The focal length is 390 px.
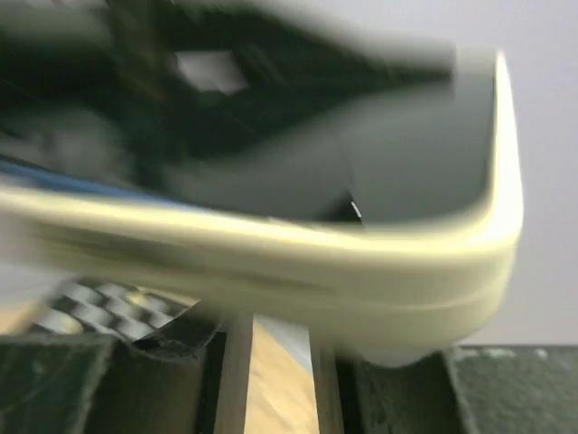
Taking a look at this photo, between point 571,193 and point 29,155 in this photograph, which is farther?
point 571,193

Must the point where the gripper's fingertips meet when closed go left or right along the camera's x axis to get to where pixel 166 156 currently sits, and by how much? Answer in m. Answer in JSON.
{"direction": "left", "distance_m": 0.029}

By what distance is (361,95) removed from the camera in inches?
4.51

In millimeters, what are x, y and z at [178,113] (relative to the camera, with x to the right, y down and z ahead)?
(-29, -27, 103)

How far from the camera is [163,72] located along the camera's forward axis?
3.89 inches

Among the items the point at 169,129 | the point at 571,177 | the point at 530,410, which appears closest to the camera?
the point at 530,410

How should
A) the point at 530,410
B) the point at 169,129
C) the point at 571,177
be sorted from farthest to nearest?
the point at 571,177 → the point at 169,129 → the point at 530,410

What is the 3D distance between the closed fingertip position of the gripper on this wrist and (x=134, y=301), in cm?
57.7

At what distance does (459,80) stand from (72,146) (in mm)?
121

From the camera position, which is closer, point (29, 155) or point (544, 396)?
point (544, 396)

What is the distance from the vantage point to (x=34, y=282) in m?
0.632

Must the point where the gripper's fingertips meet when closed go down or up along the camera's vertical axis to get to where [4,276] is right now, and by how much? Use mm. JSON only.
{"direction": "down", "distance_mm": 63}

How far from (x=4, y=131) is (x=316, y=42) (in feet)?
0.317

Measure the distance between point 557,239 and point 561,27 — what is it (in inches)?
10.32

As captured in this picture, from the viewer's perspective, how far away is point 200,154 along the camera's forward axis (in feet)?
0.356

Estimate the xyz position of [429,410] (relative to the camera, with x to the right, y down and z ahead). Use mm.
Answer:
(11, 16, 31)

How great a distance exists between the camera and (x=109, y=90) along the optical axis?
0.382 feet

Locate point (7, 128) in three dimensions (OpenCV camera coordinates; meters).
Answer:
(-0.085, -0.027, 0.116)

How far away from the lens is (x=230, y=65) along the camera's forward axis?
0.100 meters

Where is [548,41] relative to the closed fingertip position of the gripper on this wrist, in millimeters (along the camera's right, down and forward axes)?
(327, -246, 342)

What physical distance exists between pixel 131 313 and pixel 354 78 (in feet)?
2.022

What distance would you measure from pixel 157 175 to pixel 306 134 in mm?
44

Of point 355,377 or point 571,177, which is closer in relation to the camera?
point 355,377

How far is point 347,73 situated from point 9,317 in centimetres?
64.1

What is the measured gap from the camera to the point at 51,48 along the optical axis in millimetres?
110

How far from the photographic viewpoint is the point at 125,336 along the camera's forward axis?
58.0 cm

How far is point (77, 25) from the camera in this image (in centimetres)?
11.3
